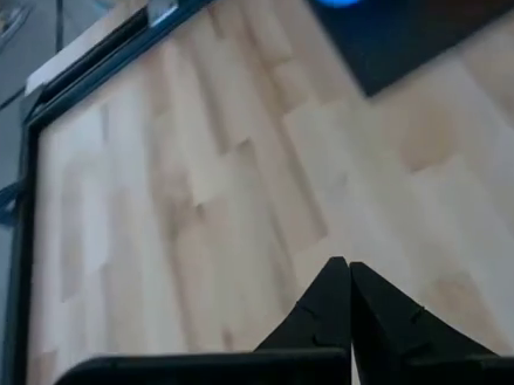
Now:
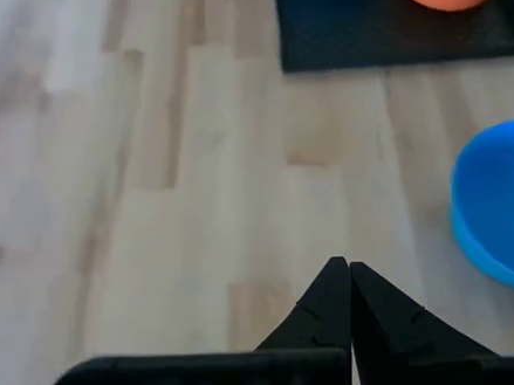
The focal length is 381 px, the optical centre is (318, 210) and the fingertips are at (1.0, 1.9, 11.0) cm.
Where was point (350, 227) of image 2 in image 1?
[495, 203]
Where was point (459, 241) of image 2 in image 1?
out of view
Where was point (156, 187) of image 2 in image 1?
[313, 241]
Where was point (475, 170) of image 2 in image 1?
out of view
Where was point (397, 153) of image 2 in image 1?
[505, 118]
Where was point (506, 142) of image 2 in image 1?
out of view
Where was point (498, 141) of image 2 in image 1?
out of view
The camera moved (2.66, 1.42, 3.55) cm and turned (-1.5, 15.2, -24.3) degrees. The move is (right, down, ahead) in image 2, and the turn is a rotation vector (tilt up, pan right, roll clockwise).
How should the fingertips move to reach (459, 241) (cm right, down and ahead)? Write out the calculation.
In image 1: out of view, so can't triangulate
Estimated depth ≈ 26.4 cm
Right of the camera = (x − centre x) × depth ÷ focal length = (459 − 318) × 26.4 ÷ 381 = 9.8 cm
Down from the camera = (y − centre y) × depth ÷ focal length = (241 − 210) × 26.4 ÷ 381 = 2.1 cm
From the fingertips = (right, down, depth) − fingertips = (9.8, 2.1, 26.4) − (1.0, 1.9, 11.0) = (8.8, 0.2, 15.4) cm
Would the fingertips close on that exact spot? no
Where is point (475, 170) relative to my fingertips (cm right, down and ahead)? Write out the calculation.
In image 1: out of view, so can't triangulate
Estimated depth ≈ 27.2 cm
Right of the camera = (x − centre x) × depth ÷ focal length = (475 − 318) × 27.2 ÷ 381 = 11.2 cm
Down from the camera = (y − centre y) × depth ÷ focal length = (170 − 210) × 27.2 ÷ 381 = -2.9 cm
From the fingertips = (right, down, depth) − fingertips = (11.2, -2.9, 27.2) − (1.0, 1.9, 11.0) = (10.2, -4.8, 16.2) cm
Would the fingertips close on that exact spot? no
